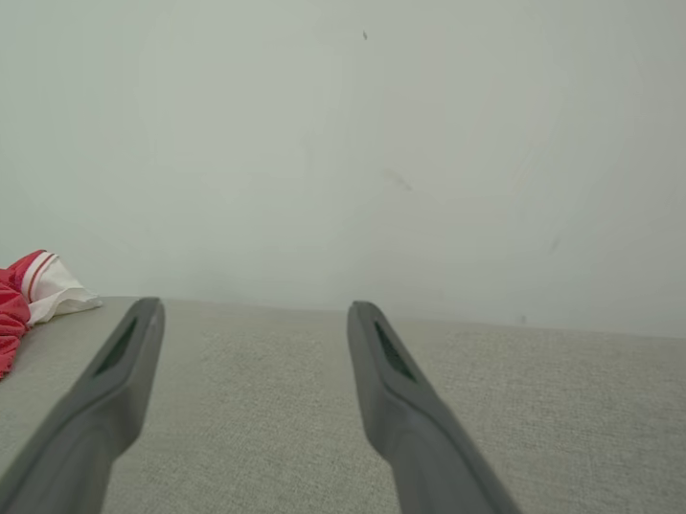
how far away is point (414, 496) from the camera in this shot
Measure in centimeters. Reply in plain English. The camera is separated from point (414, 496) by 7.4 cm.
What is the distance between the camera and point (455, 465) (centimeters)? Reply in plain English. The range from the camera to point (455, 465) is 7.2 cm.
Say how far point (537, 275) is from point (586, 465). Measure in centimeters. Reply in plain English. distance from point (537, 275) to point (586, 465) is roughly 32.6 cm
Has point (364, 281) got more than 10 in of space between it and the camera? yes
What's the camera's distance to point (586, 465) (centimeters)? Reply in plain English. Point (586, 465) is at a depth of 24.0 cm.
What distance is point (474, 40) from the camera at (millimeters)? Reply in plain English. From where the picture was taken, point (474, 40) is about 471 mm away.
